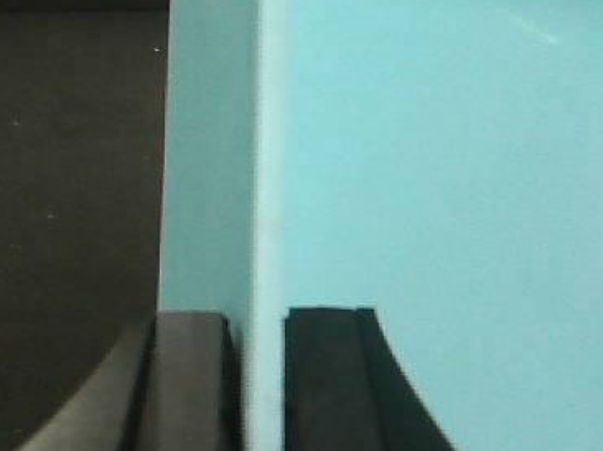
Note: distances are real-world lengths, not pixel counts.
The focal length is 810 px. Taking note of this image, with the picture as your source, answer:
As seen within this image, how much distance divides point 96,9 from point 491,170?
663mm

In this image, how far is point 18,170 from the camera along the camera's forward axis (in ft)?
2.214

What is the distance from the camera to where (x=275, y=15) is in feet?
0.352

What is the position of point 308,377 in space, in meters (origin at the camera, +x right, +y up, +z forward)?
(0.001, -0.017, 0.092)

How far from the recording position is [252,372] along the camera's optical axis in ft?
0.299

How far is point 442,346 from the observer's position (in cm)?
21.6

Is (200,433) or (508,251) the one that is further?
(508,251)

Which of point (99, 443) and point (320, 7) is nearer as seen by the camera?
point (99, 443)

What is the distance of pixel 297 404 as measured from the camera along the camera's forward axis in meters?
0.089

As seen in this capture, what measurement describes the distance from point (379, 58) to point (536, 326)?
0.083 meters

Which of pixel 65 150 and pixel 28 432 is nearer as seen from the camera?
pixel 28 432

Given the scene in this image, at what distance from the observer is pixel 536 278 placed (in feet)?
0.751

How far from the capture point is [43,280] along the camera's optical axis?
59.9 centimetres

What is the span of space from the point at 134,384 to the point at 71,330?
50.7 centimetres

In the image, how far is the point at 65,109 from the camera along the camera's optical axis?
0.740 m

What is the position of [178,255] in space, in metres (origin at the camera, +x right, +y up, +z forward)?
(-0.026, -0.007, 0.175)

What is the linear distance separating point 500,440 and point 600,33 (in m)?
0.126

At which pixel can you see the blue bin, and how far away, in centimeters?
[523, 183], 23.3 centimeters
